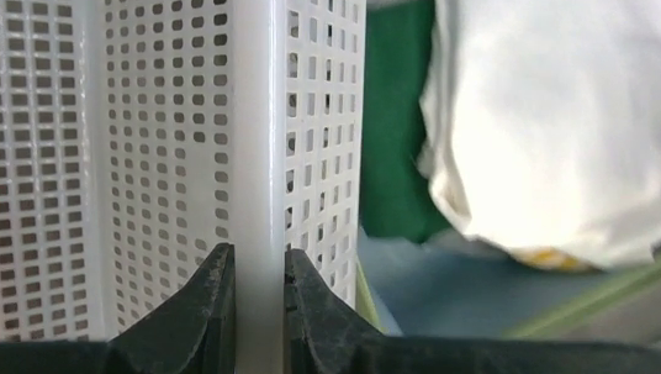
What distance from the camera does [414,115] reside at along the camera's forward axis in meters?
0.354

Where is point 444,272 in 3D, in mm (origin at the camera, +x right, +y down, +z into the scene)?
(93, 71, 455)

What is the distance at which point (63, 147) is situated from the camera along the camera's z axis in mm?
273

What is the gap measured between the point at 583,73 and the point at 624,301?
0.160m

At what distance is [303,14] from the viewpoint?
0.481ft

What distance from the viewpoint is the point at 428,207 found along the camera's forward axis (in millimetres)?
358

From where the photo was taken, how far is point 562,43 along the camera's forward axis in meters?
0.367

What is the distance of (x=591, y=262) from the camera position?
40.8 cm

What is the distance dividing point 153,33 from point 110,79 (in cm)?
4.1

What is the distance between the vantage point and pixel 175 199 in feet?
0.854

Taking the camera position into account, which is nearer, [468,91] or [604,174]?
[468,91]

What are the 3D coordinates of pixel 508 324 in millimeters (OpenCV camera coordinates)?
(119, 93, 375)

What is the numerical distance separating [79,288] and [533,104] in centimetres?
29.8

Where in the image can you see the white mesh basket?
(112,78)

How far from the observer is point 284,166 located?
0.435 ft

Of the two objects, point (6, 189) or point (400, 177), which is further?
point (400, 177)

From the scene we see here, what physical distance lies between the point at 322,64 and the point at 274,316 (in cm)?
7.9

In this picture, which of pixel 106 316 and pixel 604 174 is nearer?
pixel 106 316
